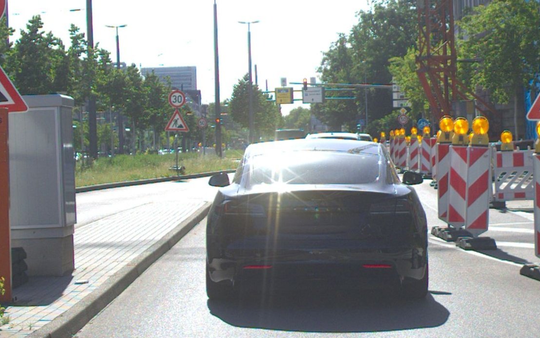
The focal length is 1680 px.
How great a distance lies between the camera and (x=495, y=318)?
1366 cm

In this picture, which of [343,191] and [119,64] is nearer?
[343,191]

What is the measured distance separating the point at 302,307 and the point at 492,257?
19.5 feet

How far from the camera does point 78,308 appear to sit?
1343cm

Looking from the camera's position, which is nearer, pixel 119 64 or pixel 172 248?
pixel 172 248

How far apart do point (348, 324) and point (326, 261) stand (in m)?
0.65

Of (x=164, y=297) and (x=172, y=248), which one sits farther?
(x=172, y=248)

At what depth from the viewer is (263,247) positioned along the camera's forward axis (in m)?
13.8

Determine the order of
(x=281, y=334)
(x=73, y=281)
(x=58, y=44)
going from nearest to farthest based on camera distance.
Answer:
(x=281, y=334), (x=73, y=281), (x=58, y=44)

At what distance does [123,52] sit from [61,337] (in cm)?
6799

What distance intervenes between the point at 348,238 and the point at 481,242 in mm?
7403

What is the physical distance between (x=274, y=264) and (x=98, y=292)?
6.03ft

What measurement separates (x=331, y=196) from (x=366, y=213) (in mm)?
405

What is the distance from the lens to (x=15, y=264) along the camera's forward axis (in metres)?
14.0

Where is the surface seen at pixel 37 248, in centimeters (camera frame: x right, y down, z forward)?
(-224, 75, 1623)

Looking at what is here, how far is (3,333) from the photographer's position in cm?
1149

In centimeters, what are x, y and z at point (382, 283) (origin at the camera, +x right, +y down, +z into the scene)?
(92, 94, 1379)

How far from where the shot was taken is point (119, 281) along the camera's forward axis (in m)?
15.8

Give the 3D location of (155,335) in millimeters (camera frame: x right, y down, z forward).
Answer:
(-856, 1235, 12531)

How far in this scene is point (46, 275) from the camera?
16325mm

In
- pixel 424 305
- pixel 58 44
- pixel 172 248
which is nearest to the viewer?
pixel 424 305

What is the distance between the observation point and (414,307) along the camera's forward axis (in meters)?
14.5

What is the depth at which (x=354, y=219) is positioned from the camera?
13.8 meters
